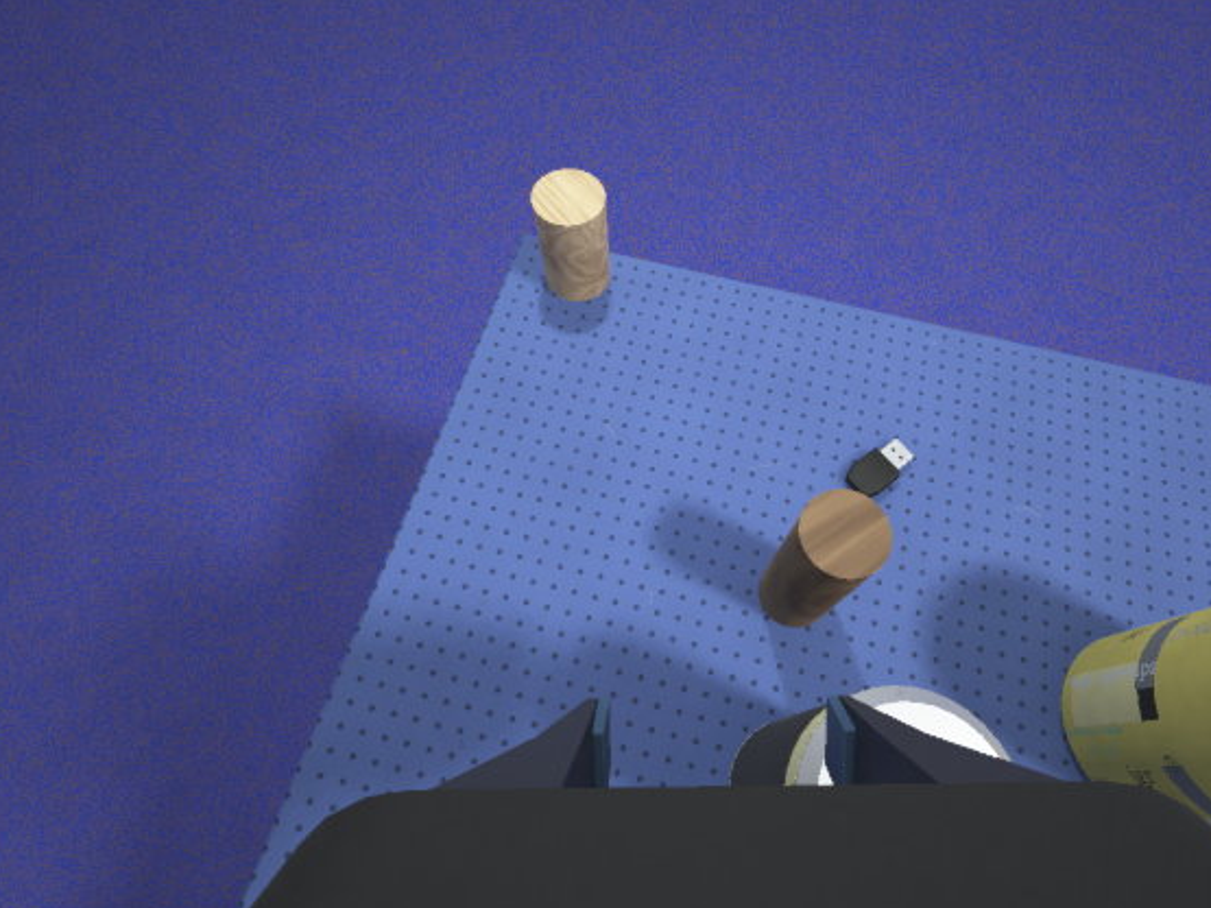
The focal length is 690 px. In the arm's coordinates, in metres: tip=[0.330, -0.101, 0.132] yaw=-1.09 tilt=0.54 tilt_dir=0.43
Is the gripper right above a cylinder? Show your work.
Cylinder: pixel (825, 557)
Going straight down, the gripper lands at: (680, 748)
Offset right in the image ≈ 0.043 m
Offset up in the image ≈ 0.055 m
Image right, in the arm's axes = (cos(yaw), sin(yaw)) = (cos(-1.09), sin(-1.09)) = (0.462, -0.887)
Image up, in the arm's axes = (-sin(yaw), cos(yaw)) = (0.887, 0.462)
Move = offset right × image right + offset up × image up = 0.043 × (0.462, -0.887) + 0.055 × (0.887, 0.462) = (0.069, -0.013) m
Target = tip + move = (0.330, -0.101) + (0.069, -0.013) = (0.399, -0.114) m
Length of the move = √(0.069² + (-0.013)²) = 0.070 m
Lined up (within 0.02 m)? 0.070 ≥ 0.02, so no
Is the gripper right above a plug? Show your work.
Plug: pixel (878, 470)
Going straight down, the gripper lands at: (680, 748)
Offset right in the image ≈ 0.094 m
Offset up in the image ≈ 0.119 m
Image right, in the arm's axes = (cos(yaw), sin(yaw)) = (cos(-1.09), sin(-1.09)) = (0.462, -0.887)
Image up, in the arm's axes = (-sin(yaw), cos(yaw)) = (0.887, 0.462)
Move = offset right × image right + offset up × image up = 0.094 × (0.462, -0.887) + 0.119 × (0.887, 0.462) = (0.149, -0.028) m
Target = tip + move = (0.330, -0.101) + (0.149, -0.028) = (0.479, -0.129) m
Length of the move = √(0.149² + (-0.028)²) = 0.152 m
Lined up (within 0.02 m)? 0.152 ≥ 0.02, so no
